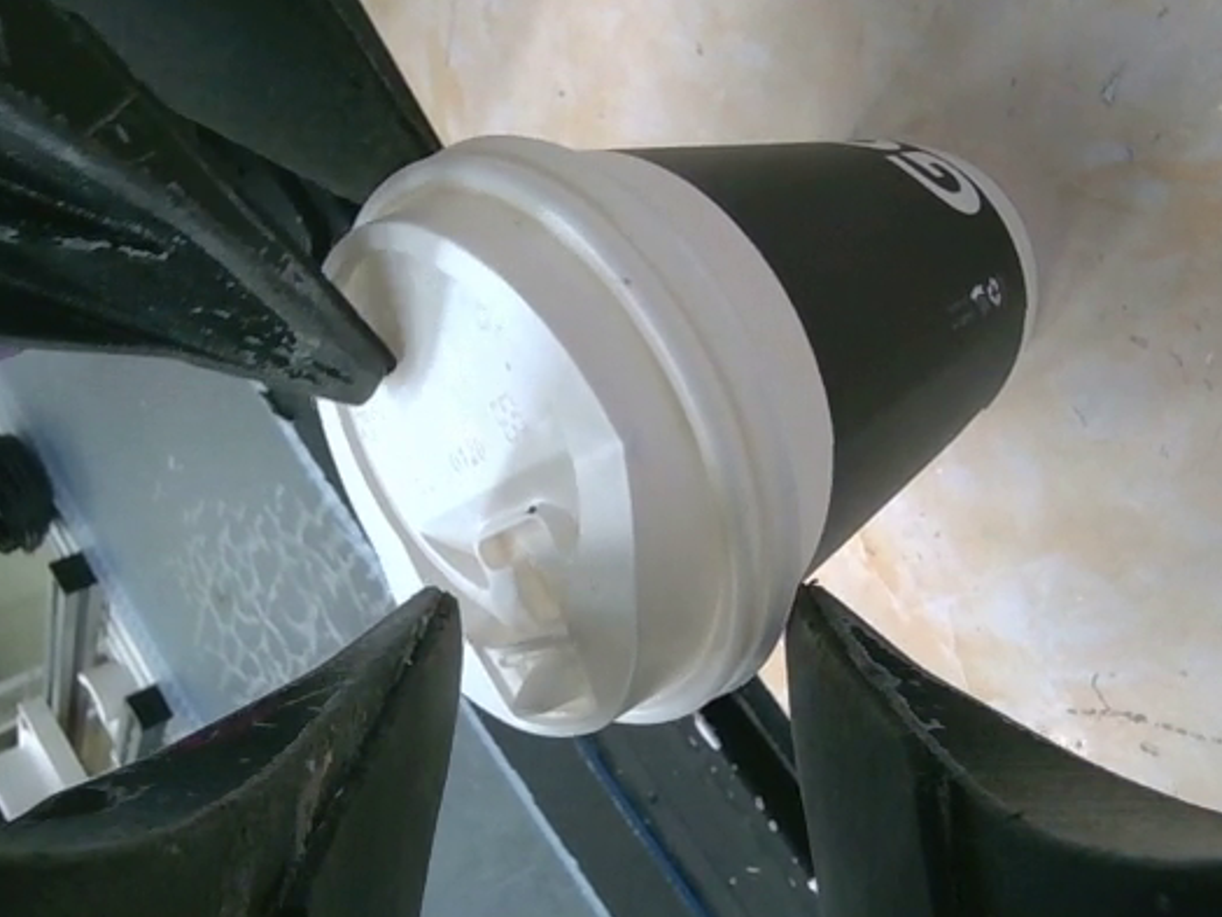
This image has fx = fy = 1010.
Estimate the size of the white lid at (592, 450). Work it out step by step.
True span ≈ 8.1 cm
Opposite edges: (451, 150), (710, 699)
Span in pixels = √((710 − 451)² + (699 − 150)²) = 607 px
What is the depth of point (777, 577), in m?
0.127
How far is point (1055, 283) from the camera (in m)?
0.201
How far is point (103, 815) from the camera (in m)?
0.069
